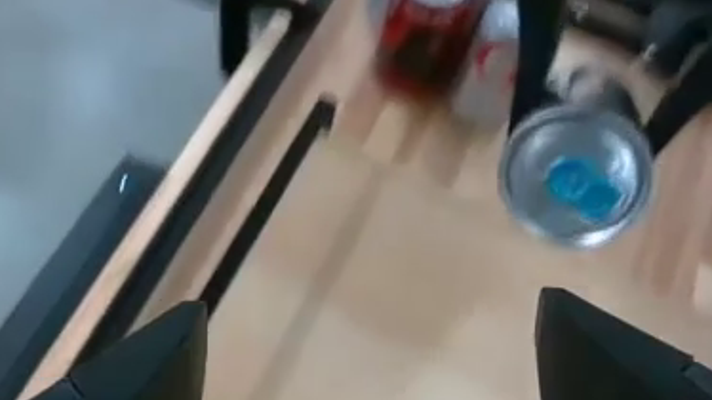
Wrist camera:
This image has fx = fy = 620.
(1) i need the depth for pixel (x=454, y=153)
A) 39.2 cm
B) 58.6 cm
Solution: B
(2) closer to camera: pixel (x=84, y=50) or pixel (x=516, y=343)?
A) pixel (x=516, y=343)
B) pixel (x=84, y=50)
Solution: A
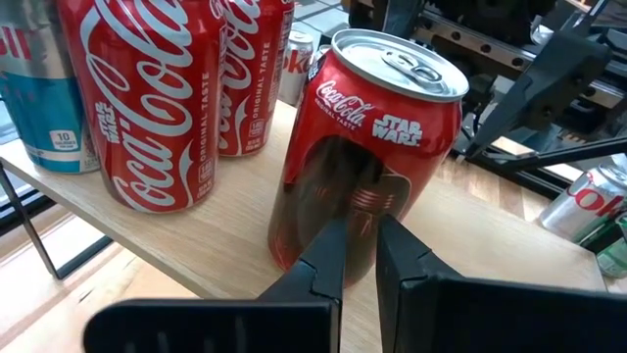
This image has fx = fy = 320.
(3) i need the depth for pixel (x=127, y=297)
A) 62.5 cm
B) 29.1 cm
Solution: B
(4) closer to camera: pixel (x=70, y=285) or pixel (x=481, y=53)?
A) pixel (x=481, y=53)
B) pixel (x=70, y=285)
Solution: A
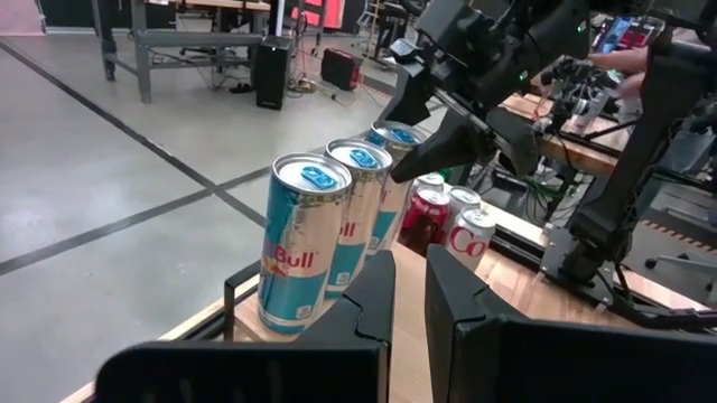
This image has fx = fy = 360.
(5) i need the depth for pixel (x=638, y=254)
A) 252.3 cm
B) 550.9 cm
Solution: A
(6) closer to camera: pixel (x=158, y=56) or pixel (x=467, y=30)?
A) pixel (x=467, y=30)
B) pixel (x=158, y=56)
Solution: A
